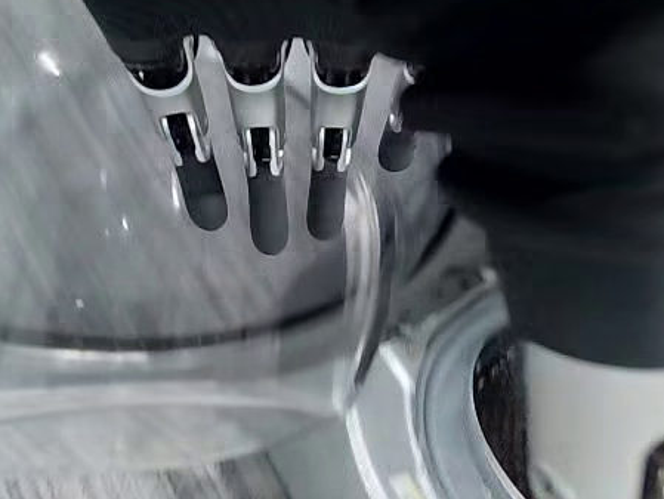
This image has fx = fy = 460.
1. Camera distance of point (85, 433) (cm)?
23.3 cm
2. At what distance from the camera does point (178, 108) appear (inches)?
4.7 in
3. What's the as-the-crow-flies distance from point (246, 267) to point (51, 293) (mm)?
94 mm
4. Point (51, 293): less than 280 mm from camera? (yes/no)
Yes
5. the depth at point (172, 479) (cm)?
52.8 cm
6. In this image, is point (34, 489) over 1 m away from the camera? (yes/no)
No
